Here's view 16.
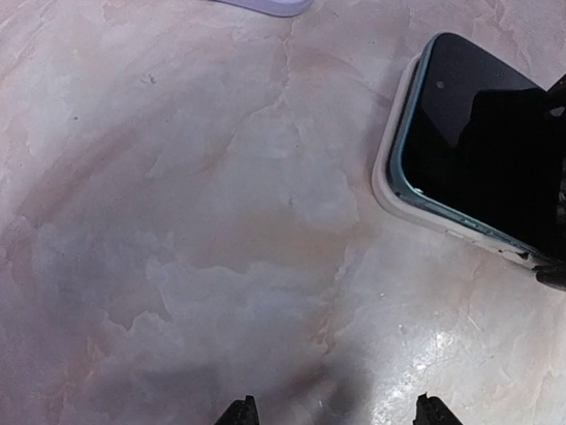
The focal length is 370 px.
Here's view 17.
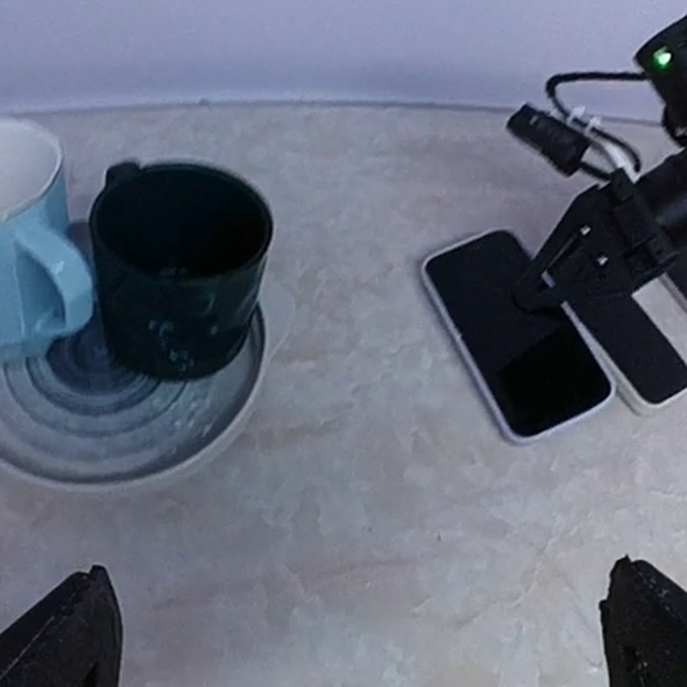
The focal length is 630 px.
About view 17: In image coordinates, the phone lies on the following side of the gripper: right.
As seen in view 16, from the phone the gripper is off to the left.
